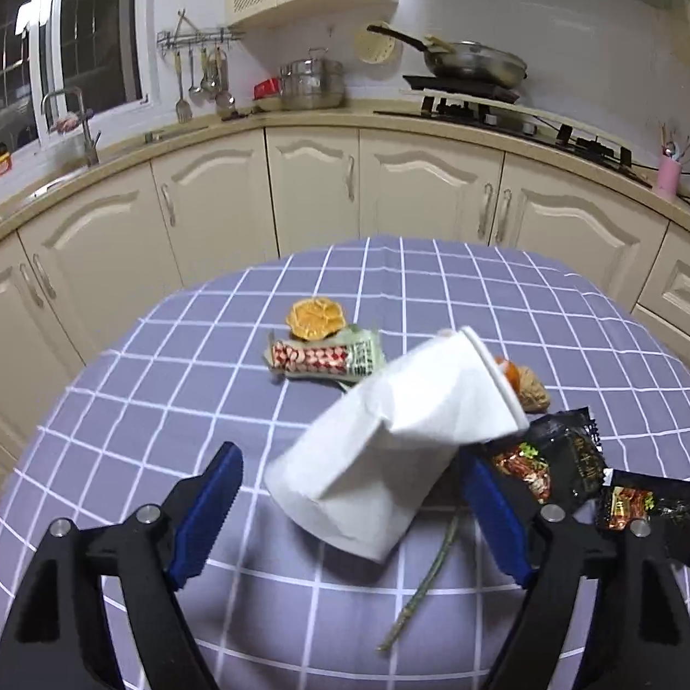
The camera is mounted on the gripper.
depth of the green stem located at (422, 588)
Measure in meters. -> 0.110m
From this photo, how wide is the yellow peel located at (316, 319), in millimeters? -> 36mm
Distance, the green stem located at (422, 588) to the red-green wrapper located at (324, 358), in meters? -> 0.128m
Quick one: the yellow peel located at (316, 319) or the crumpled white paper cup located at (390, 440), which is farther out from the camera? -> the yellow peel
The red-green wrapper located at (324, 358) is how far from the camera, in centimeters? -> 18.7cm
